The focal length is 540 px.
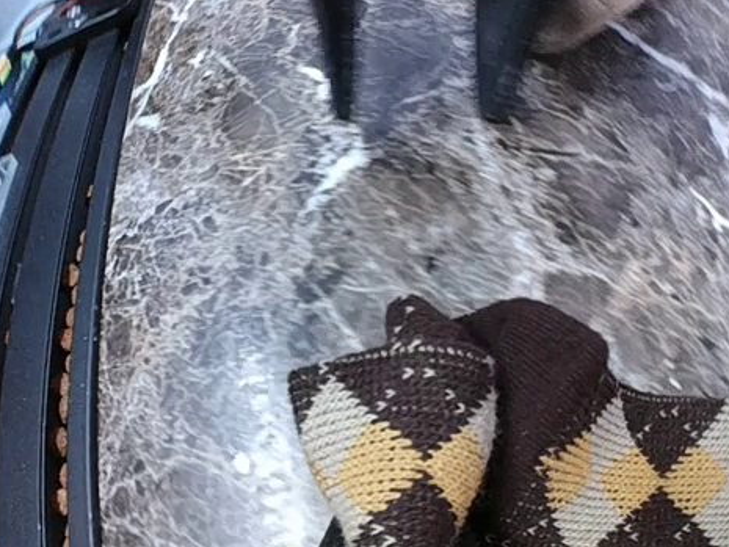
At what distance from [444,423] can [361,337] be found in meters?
0.050

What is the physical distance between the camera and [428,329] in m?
0.096

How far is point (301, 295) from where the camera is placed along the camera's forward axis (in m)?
0.139

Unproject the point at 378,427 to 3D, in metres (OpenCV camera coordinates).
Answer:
(0.002, 0.024, 0.082)

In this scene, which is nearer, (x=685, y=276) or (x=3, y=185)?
(x=685, y=276)

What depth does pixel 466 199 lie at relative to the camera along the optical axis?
14.6 cm

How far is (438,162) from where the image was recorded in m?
0.155

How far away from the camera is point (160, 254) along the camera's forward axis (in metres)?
0.158

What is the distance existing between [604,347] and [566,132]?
0.078 metres

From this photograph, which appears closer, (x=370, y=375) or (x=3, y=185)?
(x=370, y=375)

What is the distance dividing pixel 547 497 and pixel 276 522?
0.057m

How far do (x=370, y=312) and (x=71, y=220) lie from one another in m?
0.125

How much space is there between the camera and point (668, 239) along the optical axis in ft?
0.413

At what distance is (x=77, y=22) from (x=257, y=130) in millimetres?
184

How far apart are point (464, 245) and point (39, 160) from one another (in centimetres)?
19.1

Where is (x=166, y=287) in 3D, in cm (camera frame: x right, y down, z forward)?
(-5.8, 0.4, 15.0)

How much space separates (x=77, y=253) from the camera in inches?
6.90

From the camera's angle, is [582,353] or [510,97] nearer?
[582,353]

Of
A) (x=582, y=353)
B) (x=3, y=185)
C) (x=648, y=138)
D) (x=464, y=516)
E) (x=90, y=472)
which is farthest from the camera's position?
(x=3, y=185)

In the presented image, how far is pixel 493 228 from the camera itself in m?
0.139

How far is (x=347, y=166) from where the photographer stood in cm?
16.2

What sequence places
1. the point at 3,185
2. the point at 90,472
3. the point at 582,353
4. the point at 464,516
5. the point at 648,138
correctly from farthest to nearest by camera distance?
the point at 3,185, the point at 648,138, the point at 90,472, the point at 582,353, the point at 464,516

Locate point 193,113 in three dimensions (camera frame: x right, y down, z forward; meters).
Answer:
(-0.067, -0.061, 0.195)
